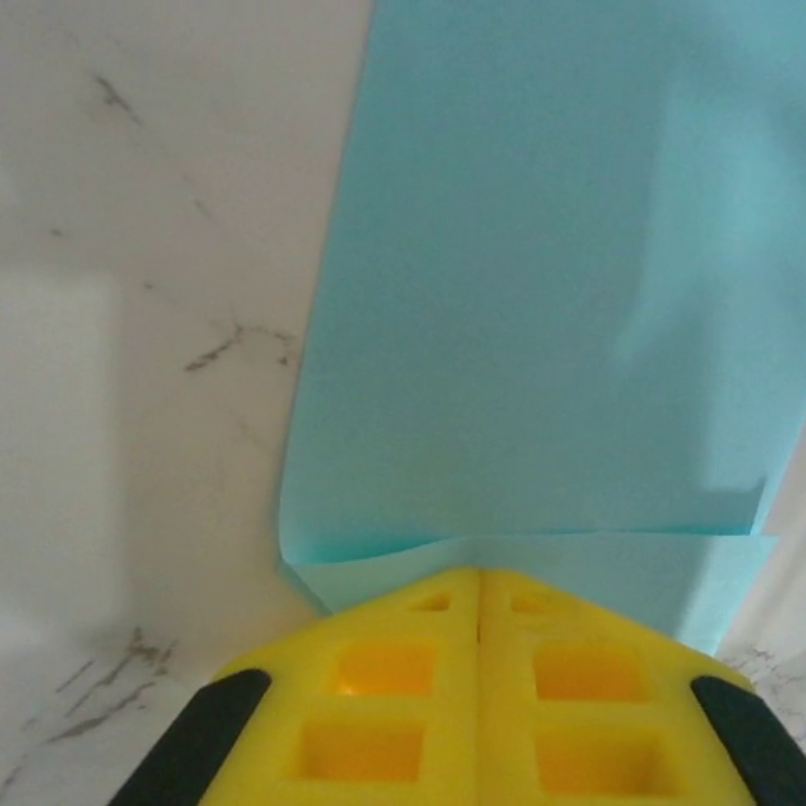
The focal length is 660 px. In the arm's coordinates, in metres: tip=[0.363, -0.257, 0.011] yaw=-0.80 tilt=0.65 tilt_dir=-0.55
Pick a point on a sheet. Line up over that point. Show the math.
Sheet: pixel (610, 286)
Going straight down, the gripper lands at: (479, 605)
Offset right in the image: about 0.021 m
Offset up in the image: about 0.045 m
Image right, in the arm's axes = (cos(yaw), sin(yaw)) = (cos(-0.80), sin(-0.80)) = (0.697, -0.717)
Image up, in the arm's axes = (-sin(yaw), cos(yaw)) = (0.717, 0.697)
Move = offset right * image right + offset up * image up = 0.021 * (0.697, -0.717) + 0.045 * (0.717, 0.697) = (0.047, 0.016) m
Goal = tip + move = (0.363, -0.257) + (0.047, 0.016) = (0.410, -0.241) m
Length of the move = sqrt(0.047^2 + 0.016^2) = 0.050 m
Lined up before moving (within 0.02 m)? 0.050 >= 0.02, so no
